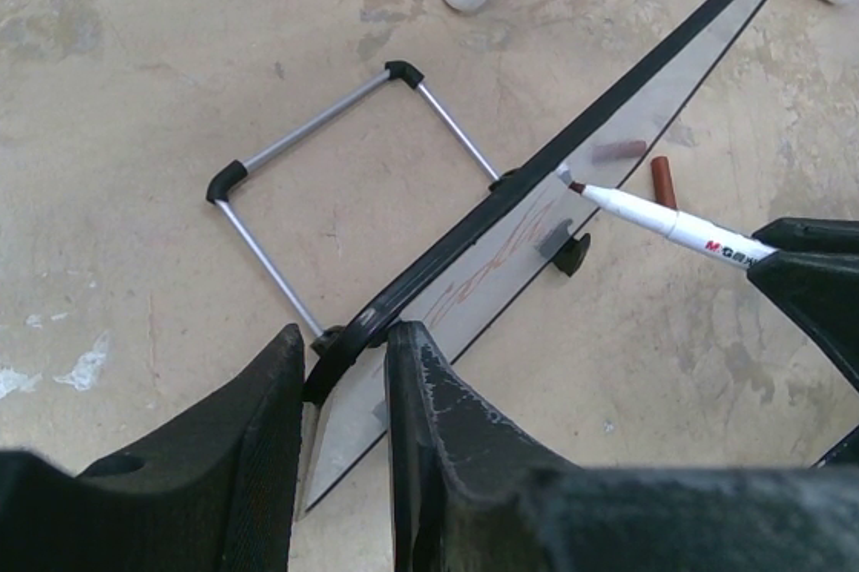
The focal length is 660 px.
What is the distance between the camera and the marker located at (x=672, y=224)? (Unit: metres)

0.201 meters

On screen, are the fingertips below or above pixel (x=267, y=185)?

below

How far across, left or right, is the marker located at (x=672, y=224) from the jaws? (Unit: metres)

right by 0.094 meters

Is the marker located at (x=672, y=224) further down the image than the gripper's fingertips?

no

